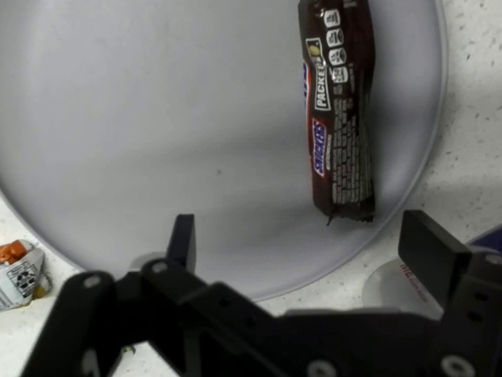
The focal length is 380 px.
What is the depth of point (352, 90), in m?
0.185
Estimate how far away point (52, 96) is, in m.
0.223
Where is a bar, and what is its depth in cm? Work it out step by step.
Position in the image: (338, 115)
Edges: (306, 113), (365, 109)
Span in the image = √((365 − 306)² + (113 − 109)²) = 59 px
Real span ≈ 2.9 cm
Distance from the camera = focal length × real span ÷ span in the image = 380 × 2.9 ÷ 59 = 18.7 cm
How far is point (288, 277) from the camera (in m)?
0.251
